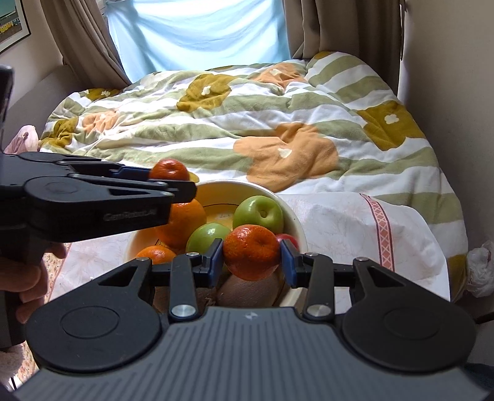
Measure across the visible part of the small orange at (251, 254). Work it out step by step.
Real size ≈ 3.4 cm
Edge pixels: (251, 224), (251, 280)
Size in pixels = 280 - 224 = 56 px
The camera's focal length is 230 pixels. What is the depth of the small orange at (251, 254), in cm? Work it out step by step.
Depth = focal length × real size / size in pixels = 230 × 3.4 / 56 = 14.0 cm
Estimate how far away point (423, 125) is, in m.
0.813
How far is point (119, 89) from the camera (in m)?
1.341
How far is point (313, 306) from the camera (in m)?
0.060
